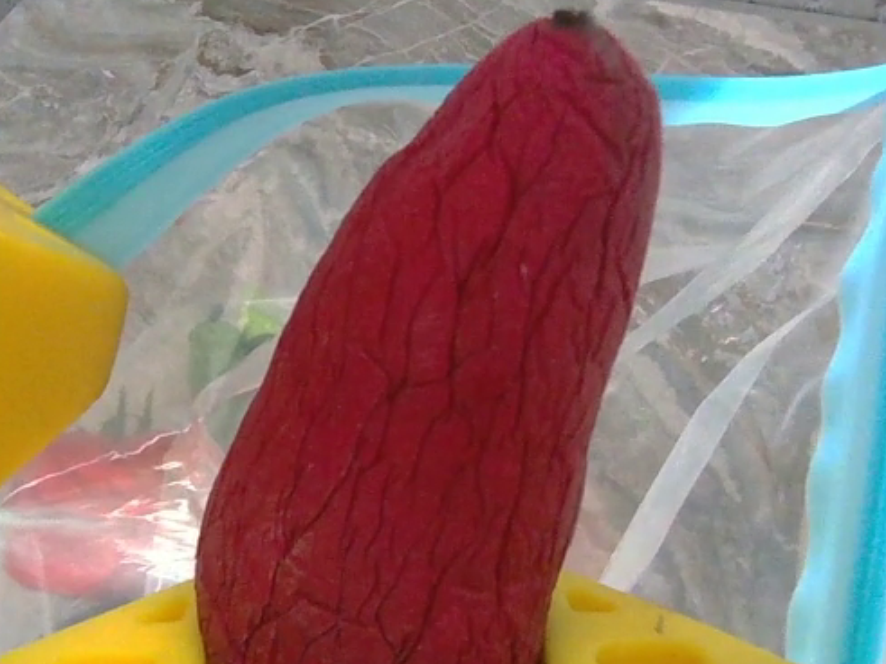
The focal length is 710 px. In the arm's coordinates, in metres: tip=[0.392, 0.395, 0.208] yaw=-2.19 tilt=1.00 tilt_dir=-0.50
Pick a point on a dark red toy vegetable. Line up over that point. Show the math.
Dark red toy vegetable: at (388, 524)
Spot straight below the gripper: (373, 612)
Offset right in the image ~ 0.008 m
Offset up in the image ~ 0.001 m
Image right, in the arm's axes = (cos(yaw), sin(yaw)) = (cos(-2.19), sin(-2.19)) = (-0.580, -0.814)
Image up, in the arm's axes = (-sin(yaw), cos(yaw)) = (0.814, -0.580)
Move = offset right * image right + offset up * image up = 0.008 * (-0.580, -0.814) + 0.001 * (0.814, -0.580) = (-0.004, -0.007) m
Target = tip + move = (0.392, 0.395) + (-0.004, -0.007) = (0.388, 0.388) m
Length of the move = sqrt((-0.004)**2 + (-0.007)**2) = 0.008 m
Lined up before moving (within 0.02 m)? 0.008 < 0.02, so yes
